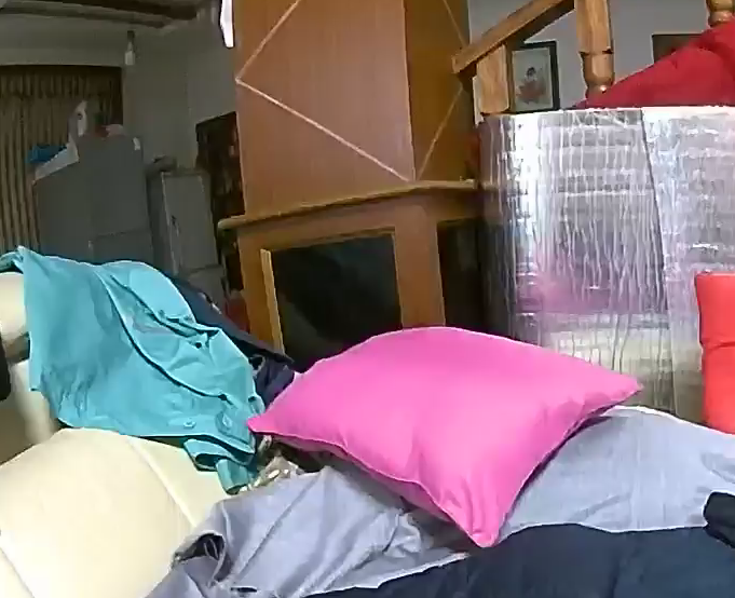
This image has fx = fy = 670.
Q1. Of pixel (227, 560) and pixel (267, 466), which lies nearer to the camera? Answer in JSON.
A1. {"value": "pixel (227, 560)"}

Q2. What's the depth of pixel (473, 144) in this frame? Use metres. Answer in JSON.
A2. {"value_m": 1.37}

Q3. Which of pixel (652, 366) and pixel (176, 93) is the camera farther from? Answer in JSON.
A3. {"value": "pixel (176, 93)"}

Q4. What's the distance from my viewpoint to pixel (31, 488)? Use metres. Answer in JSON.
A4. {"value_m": 0.69}

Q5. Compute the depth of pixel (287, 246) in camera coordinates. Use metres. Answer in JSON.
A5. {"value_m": 1.28}

